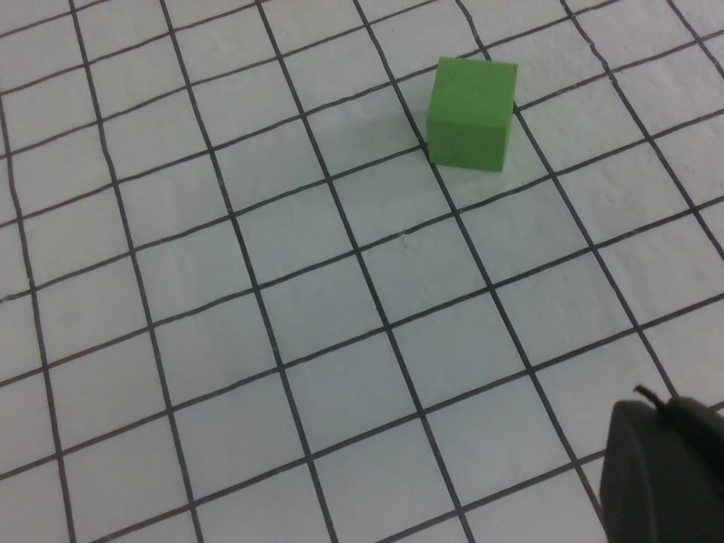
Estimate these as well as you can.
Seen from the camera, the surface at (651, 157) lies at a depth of 12.5 in.
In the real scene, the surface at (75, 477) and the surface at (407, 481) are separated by 5.5 in, point to point.
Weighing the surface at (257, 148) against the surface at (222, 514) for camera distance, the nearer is the surface at (222, 514).
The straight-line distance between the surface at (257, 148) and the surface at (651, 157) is 7.5 in.
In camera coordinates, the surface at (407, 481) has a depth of 10.7 in.
